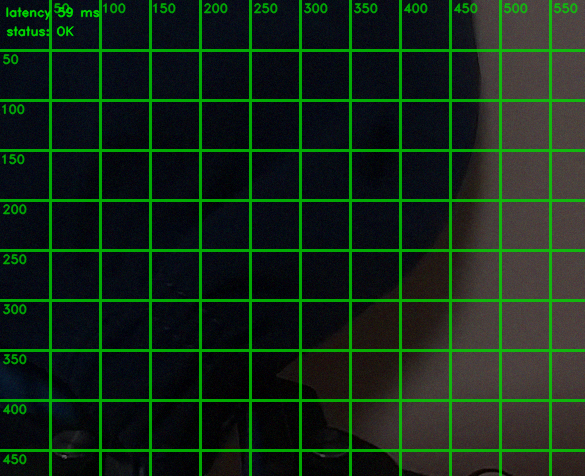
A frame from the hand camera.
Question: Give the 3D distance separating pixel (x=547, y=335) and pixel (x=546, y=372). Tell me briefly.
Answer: Around 0.6 inches.

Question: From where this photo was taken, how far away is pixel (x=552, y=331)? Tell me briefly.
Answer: 8.5 inches from the camera.

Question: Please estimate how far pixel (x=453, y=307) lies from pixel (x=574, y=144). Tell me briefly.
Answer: 3.9 inches or so.

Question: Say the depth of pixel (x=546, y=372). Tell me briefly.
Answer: Close to 8.3 inches.

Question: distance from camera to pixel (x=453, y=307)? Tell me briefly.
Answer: 9.0 inches or so.

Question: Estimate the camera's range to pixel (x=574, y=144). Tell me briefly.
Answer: Close to 9.3 inches.

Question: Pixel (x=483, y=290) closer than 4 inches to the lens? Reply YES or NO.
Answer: NO.

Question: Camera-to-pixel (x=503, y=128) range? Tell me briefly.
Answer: 9.6 inches, roughly.

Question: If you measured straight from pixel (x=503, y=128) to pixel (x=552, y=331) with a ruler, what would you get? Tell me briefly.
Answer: About 3.8 inches apart.

